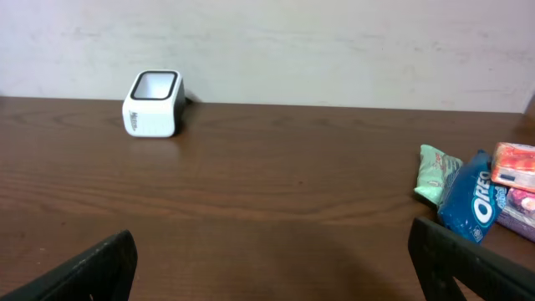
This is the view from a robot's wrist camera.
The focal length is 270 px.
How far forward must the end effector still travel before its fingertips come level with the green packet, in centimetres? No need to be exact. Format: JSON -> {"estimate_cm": 26}
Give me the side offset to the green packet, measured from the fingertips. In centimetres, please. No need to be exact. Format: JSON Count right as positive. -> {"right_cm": 24}
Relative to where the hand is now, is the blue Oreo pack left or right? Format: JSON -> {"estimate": "right"}
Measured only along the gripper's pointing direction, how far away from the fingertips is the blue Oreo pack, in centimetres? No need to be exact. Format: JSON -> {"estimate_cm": 17}
